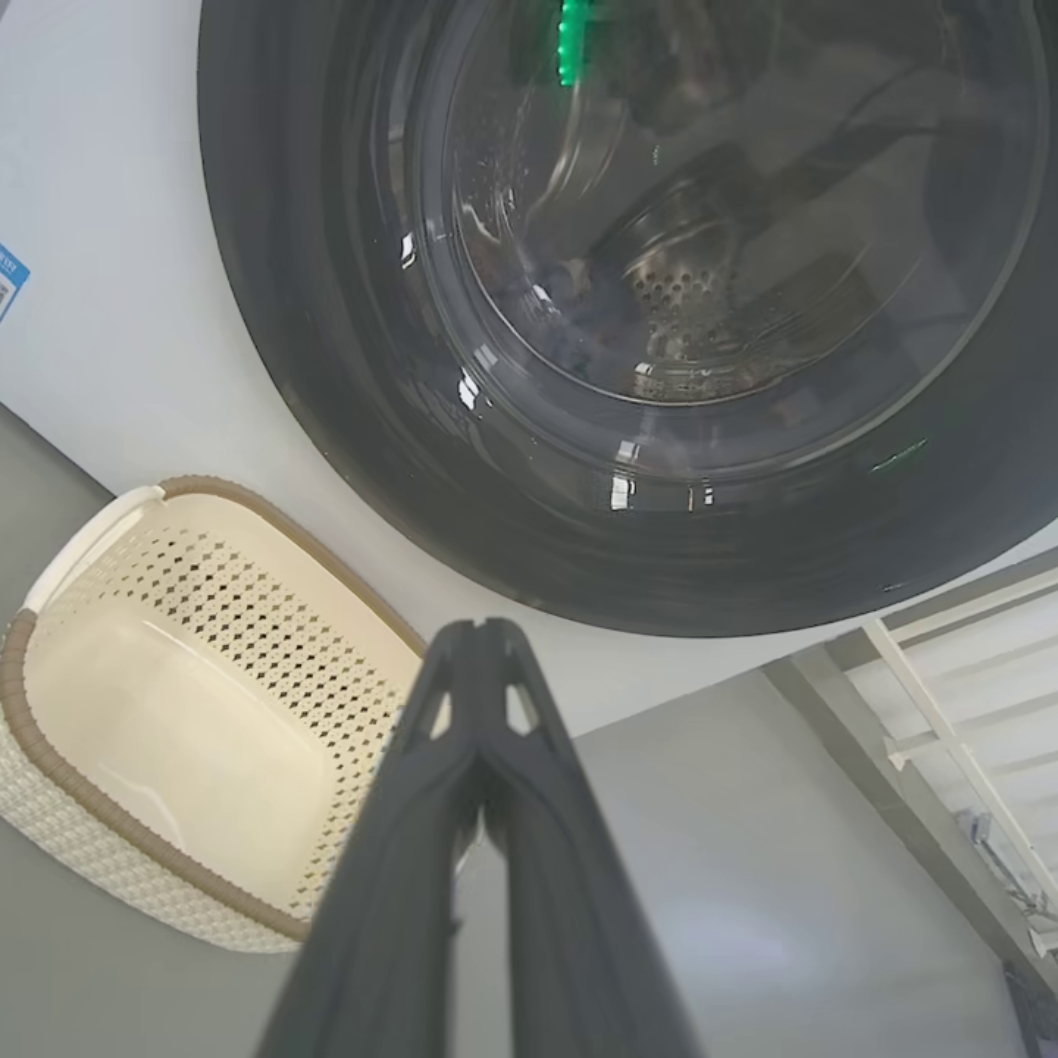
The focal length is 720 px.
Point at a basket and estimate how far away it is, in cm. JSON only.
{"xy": [182, 717], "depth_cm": 51.9}
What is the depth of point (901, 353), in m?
0.37
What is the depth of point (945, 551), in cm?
36.7
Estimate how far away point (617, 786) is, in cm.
91.6
